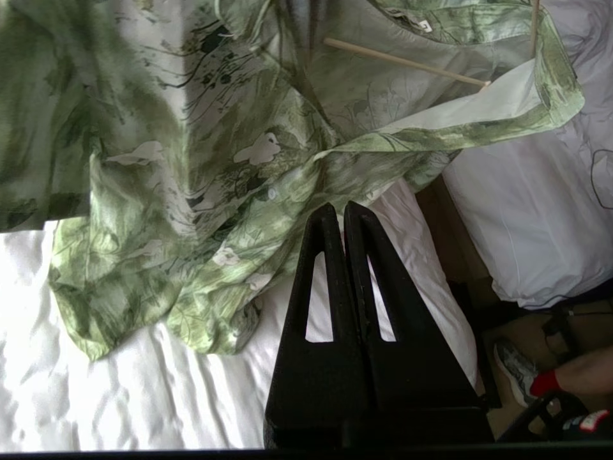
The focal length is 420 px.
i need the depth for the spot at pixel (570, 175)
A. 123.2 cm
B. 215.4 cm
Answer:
A
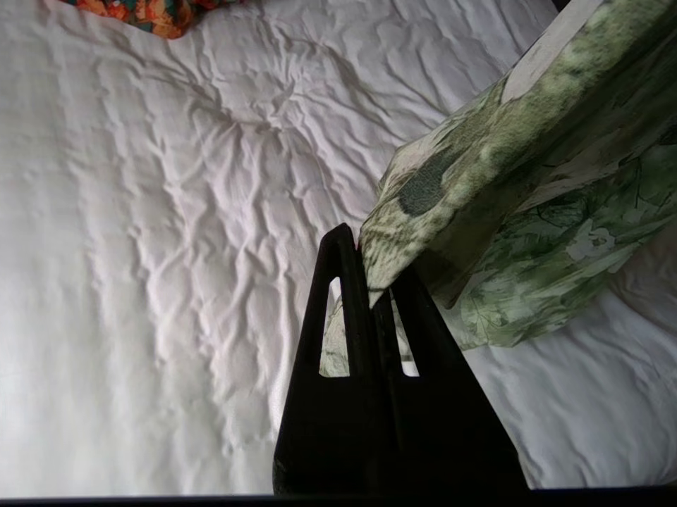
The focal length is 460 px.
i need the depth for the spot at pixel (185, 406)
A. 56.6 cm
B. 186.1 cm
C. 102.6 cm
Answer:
A
